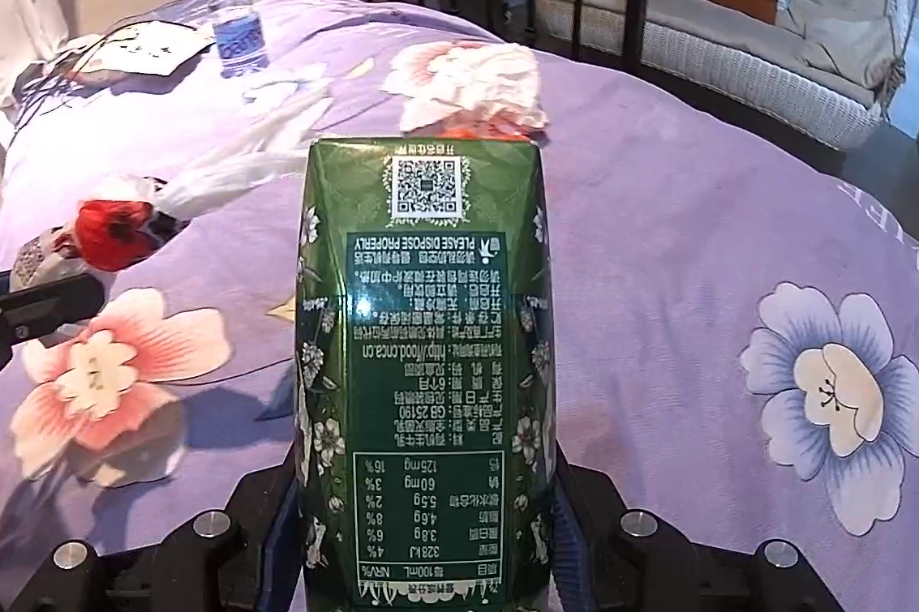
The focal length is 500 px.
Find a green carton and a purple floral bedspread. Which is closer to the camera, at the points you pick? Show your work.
Green carton: at (423, 289), depth ≈ 8.1 cm
Purple floral bedspread: at (770, 362), depth ≈ 21.4 cm
Compare the depths: 8.1 < 21.4
Closer to the camera: green carton
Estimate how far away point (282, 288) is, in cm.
29.0
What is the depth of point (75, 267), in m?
0.149
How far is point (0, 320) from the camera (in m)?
0.126
